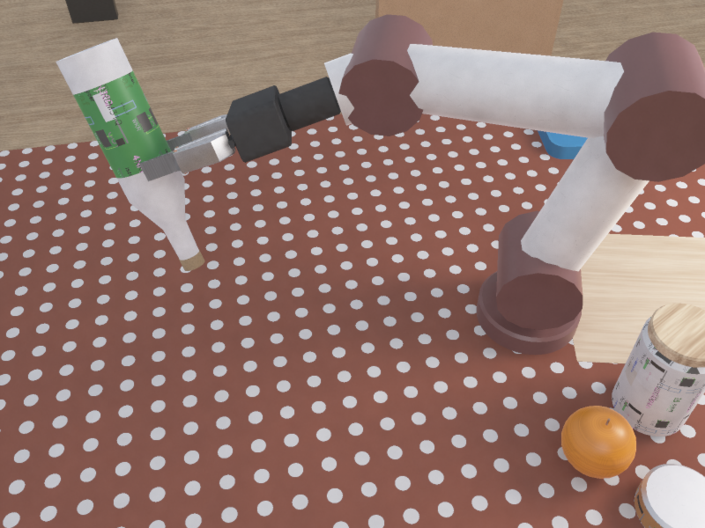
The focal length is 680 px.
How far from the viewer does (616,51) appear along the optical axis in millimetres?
713

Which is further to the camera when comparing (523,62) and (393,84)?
(393,84)

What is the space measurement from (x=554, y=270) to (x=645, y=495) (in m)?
0.26

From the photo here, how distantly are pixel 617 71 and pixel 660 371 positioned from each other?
322 millimetres

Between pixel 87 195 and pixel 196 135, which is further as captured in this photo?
pixel 87 195

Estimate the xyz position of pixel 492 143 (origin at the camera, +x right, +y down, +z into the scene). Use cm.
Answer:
(25.3, -22.0, 123.8)

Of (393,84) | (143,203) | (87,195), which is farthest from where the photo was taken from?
(87,195)

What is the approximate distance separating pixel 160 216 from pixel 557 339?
0.53 metres

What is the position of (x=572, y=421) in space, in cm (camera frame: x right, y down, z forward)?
(24.7, 17.8, 76.7)

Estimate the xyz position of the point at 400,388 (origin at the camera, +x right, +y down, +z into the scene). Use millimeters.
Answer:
(61, 159, 868)

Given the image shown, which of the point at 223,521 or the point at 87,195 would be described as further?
the point at 87,195

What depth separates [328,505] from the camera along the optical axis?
2.494 ft

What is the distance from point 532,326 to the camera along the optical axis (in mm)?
876

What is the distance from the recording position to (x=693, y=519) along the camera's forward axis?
71.1 cm

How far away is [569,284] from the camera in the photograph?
813 mm

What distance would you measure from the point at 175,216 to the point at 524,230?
449 millimetres

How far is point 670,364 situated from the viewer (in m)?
0.73

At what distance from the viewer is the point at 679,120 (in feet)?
2.10

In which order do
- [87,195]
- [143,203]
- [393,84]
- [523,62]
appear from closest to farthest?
[523,62] < [393,84] < [143,203] < [87,195]

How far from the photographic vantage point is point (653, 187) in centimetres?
114.8

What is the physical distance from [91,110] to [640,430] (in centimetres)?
75.4

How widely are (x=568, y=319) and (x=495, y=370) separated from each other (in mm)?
113

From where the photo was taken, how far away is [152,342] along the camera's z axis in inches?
36.27
